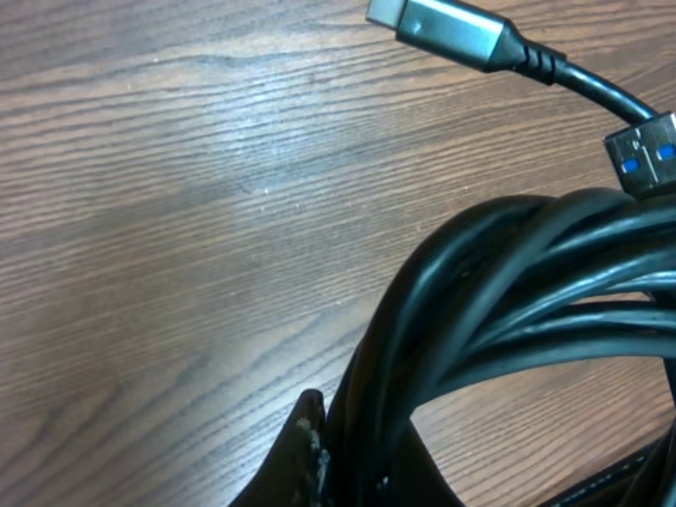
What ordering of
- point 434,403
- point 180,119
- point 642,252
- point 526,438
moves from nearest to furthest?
point 642,252
point 180,119
point 434,403
point 526,438

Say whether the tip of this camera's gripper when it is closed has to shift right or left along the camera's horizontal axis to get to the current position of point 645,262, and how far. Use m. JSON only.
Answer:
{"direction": "right", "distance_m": 0.055}

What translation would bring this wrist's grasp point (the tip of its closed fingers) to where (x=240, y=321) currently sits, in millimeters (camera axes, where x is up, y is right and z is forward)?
(-6, -60, 173)

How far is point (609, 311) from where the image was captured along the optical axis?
0.283 ft

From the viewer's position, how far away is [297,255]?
272 millimetres

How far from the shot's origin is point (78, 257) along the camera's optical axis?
0.243 metres

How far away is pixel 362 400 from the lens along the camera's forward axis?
81 mm

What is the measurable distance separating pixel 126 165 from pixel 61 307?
0.082 m

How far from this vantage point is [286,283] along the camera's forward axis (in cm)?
27.3

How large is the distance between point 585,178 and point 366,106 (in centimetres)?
17.0

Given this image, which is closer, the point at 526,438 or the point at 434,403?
the point at 434,403

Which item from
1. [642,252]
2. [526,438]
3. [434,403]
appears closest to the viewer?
[642,252]

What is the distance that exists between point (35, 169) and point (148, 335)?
0.101m

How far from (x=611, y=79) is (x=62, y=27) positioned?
342mm

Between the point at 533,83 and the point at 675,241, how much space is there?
0.249 metres

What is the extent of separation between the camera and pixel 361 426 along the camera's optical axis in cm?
8.0

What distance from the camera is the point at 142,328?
0.256 meters

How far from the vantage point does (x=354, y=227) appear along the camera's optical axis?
27.9cm

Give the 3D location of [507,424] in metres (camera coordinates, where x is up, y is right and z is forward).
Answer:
(-0.124, 0.123, 0.325)

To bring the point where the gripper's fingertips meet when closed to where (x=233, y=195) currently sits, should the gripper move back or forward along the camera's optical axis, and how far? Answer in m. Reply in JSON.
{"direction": "forward", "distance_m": 0.164}

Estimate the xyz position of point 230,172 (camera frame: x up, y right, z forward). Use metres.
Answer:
(0.045, -0.060, 0.258)

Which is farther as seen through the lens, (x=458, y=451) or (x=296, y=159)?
(x=458, y=451)

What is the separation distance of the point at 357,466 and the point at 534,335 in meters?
0.042

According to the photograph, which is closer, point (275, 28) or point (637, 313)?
point (637, 313)

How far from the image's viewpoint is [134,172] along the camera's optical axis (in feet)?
0.806

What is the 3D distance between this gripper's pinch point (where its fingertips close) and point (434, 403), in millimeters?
230

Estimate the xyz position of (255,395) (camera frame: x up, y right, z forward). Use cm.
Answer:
(-8.5, -4.9, 27.6)
